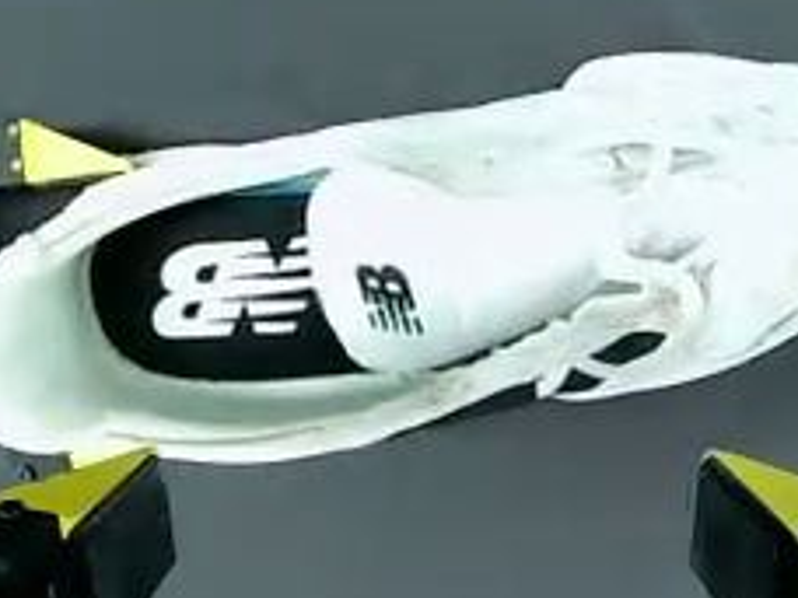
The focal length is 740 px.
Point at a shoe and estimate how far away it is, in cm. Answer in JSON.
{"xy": [628, 229], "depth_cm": 17.5}
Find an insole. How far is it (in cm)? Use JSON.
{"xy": [208, 295], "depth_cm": 21.2}
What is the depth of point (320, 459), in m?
0.255
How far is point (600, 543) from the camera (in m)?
0.262
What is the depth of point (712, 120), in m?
0.186
